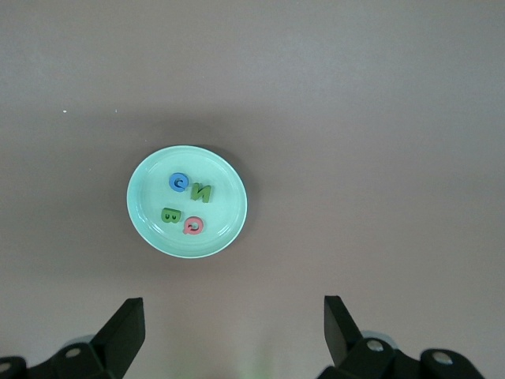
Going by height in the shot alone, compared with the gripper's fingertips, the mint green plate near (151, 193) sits higher.
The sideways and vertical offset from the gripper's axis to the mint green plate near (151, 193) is 16.0cm left and 1.3cm up.
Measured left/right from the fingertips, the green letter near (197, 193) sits 8.2cm left.
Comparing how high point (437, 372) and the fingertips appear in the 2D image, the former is lower.
